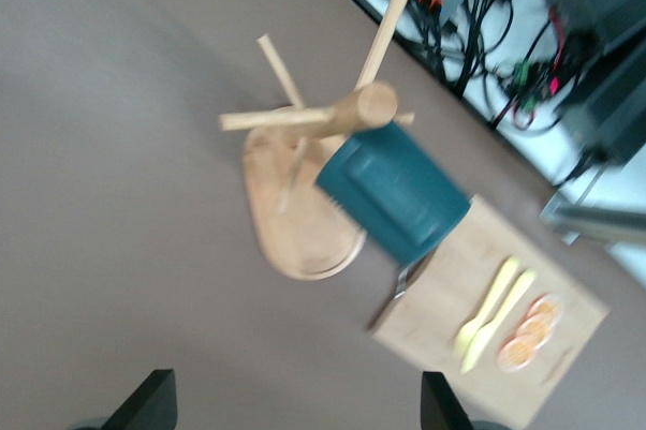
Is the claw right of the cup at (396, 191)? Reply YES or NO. NO.
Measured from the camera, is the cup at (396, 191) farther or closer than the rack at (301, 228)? Closer.
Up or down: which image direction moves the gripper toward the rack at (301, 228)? Up.
